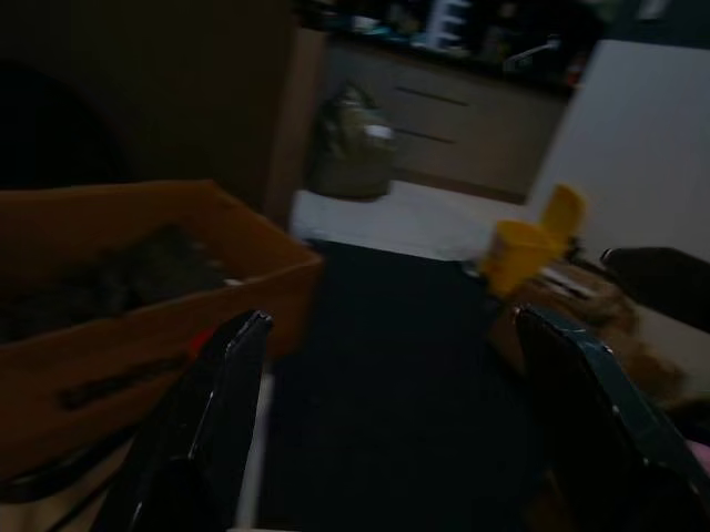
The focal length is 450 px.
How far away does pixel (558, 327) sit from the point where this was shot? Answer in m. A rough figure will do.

0.09 m.

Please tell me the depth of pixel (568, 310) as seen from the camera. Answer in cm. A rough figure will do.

117 cm.

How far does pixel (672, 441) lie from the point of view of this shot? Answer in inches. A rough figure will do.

3 in.

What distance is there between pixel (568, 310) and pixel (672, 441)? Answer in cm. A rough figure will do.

121 cm.

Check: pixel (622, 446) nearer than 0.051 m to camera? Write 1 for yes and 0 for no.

0

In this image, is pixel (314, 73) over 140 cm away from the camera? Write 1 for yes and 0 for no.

0

